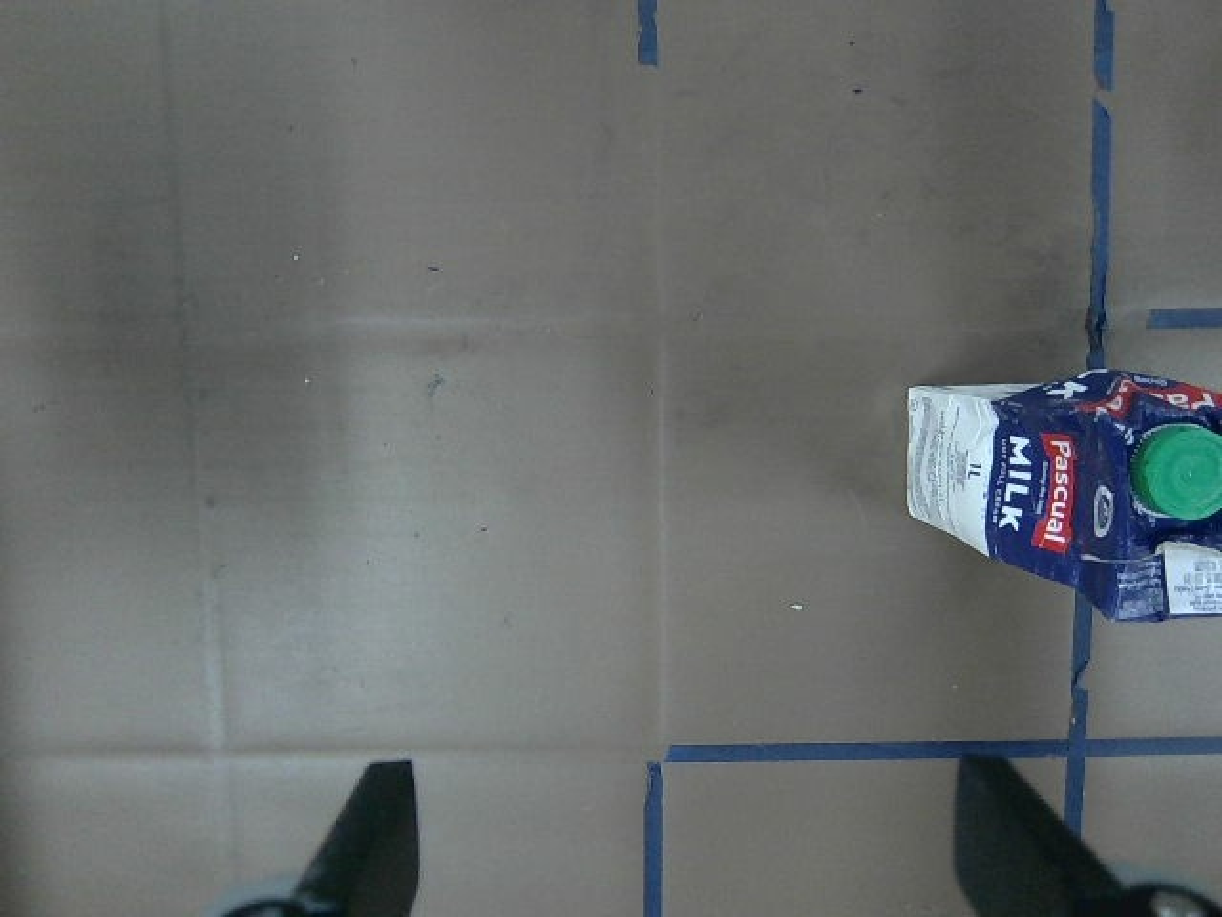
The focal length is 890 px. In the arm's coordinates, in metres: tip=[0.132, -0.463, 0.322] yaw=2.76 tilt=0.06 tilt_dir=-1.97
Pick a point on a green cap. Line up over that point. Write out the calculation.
Green cap: at (1177, 463)
Spot straight below the gripper: (642, 543)
Gap right in the image ≈ 0.170 m
Gap up in the image ≈ 0.049 m
Image right, in the arm's axes = (cos(yaw), sin(yaw)) = (cos(2.76), sin(2.76)) = (-0.928, 0.372)
Image up, in the arm's axes = (-sin(yaw), cos(yaw)) = (-0.372, -0.928)
Move = gap right · image right + gap up · image up = 0.170 · (-0.928, 0.372) + 0.049 · (-0.372, -0.928) = (-0.176, 0.018) m
Goal = tip + move = (0.132, -0.463) + (-0.176, 0.018) = (-0.044, -0.445) m
Distance to move = √((-0.176)² + 0.018²) = 0.177 m
Lined up already (within 0.02 m)? 0.177 ≥ 0.02, so no
